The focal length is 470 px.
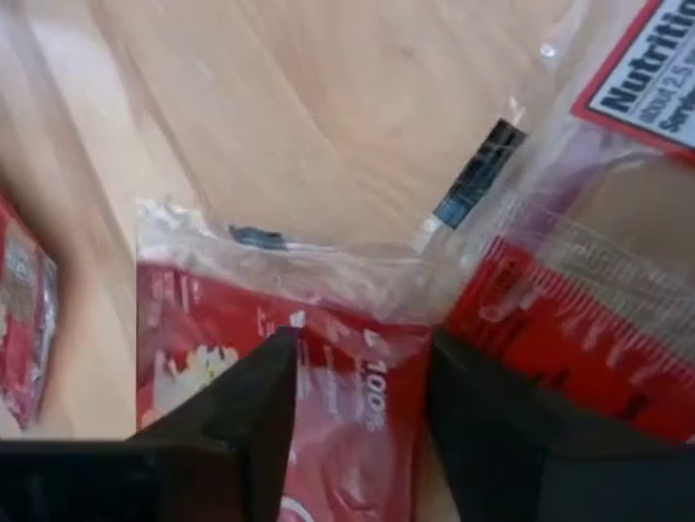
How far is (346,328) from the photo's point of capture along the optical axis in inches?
3.96

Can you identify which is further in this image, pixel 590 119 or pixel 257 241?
pixel 257 241

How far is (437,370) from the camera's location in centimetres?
9.4

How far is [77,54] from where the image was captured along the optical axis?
0.164 meters

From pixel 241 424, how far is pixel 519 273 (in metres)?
0.056

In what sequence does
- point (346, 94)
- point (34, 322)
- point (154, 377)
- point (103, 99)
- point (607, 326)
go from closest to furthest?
1. point (607, 326)
2. point (346, 94)
3. point (154, 377)
4. point (103, 99)
5. point (34, 322)

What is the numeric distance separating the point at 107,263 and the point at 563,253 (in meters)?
0.147

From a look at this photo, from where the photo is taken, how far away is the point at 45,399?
0.631 feet

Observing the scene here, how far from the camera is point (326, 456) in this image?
0.342ft

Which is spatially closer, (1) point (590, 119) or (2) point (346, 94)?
(1) point (590, 119)

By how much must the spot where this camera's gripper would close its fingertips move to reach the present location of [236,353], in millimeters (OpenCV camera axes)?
(-30, 4, 6)

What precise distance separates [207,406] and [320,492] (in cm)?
5.3

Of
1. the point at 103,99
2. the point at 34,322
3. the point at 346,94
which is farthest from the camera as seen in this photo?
the point at 34,322

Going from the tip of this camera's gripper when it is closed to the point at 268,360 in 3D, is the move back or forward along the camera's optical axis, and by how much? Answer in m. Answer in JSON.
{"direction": "back", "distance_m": 0.026}

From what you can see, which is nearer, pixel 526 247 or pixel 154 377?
pixel 526 247

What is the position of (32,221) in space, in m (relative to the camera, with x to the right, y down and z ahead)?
(-0.135, -0.017, 0.189)

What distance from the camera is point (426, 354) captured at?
9.8 cm

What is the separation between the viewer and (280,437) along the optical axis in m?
0.079

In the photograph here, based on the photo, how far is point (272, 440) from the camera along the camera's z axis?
0.073m

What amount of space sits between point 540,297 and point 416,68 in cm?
5.4

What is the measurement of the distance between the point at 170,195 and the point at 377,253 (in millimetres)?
75

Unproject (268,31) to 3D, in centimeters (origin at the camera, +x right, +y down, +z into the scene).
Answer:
(-2.1, -6.0, 12.0)

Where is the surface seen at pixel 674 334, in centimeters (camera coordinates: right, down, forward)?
(5.0, 1.1, 7.5)

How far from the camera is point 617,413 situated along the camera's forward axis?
0.078m

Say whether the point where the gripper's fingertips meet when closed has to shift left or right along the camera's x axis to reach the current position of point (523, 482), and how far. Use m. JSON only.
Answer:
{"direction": "right", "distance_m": 0.022}

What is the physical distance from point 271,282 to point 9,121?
0.169 m

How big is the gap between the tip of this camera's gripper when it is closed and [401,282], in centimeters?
2.1
